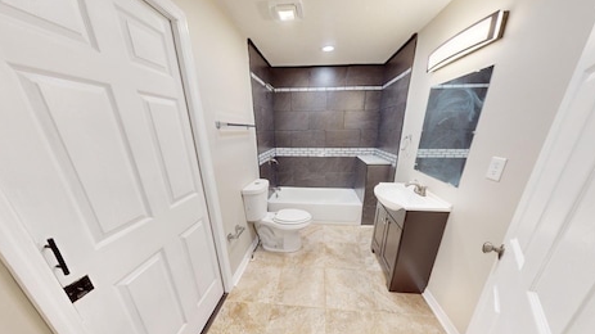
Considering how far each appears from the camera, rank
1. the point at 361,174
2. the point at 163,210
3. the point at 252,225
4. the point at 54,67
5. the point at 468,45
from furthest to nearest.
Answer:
1. the point at 361,174
2. the point at 252,225
3. the point at 468,45
4. the point at 163,210
5. the point at 54,67

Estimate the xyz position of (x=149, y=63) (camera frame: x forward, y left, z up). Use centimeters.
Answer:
(112, 71, 48)

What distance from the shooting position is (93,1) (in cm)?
88

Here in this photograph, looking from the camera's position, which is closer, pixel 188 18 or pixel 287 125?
pixel 188 18

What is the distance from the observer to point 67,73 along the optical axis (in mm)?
773

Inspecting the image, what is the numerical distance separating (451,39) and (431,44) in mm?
439

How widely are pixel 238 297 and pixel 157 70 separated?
1659mm

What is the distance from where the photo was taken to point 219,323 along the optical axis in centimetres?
145

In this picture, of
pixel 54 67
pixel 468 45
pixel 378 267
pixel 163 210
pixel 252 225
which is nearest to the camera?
pixel 54 67

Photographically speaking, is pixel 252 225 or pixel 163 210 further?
pixel 252 225

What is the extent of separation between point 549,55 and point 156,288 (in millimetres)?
2092

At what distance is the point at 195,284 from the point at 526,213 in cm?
169

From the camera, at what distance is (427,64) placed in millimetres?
1909

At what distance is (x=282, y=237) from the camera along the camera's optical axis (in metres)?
2.20

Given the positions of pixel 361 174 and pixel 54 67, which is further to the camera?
pixel 361 174

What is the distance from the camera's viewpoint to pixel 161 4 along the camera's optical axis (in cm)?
117

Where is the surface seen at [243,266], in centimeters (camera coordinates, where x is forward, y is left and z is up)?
(198, 51, -99)

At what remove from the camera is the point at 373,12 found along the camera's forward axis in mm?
1845

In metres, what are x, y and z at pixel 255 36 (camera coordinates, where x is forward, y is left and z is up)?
(2.27, 0.40, 1.24)

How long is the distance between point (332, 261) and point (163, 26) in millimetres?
2156

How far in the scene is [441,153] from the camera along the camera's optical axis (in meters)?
1.62

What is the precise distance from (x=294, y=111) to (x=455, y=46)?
204cm

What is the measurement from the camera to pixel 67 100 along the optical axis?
77 cm
